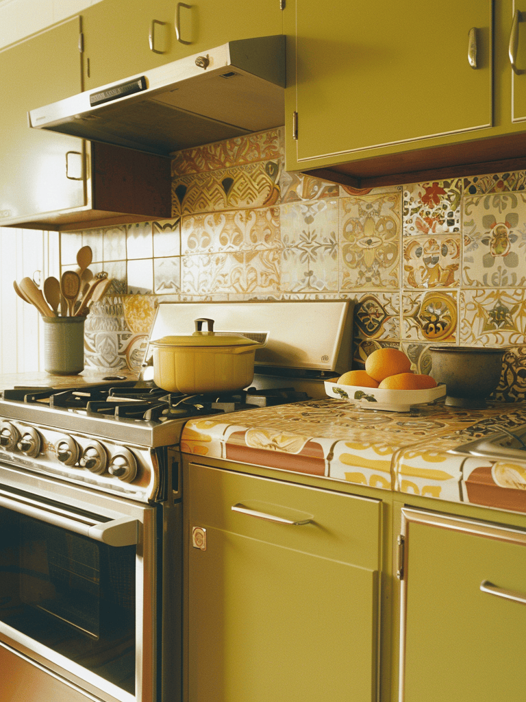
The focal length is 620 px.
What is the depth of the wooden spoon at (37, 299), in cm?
229.9
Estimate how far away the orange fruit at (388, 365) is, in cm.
144.1
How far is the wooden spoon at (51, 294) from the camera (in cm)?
231.8
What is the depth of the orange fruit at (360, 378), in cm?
142.0
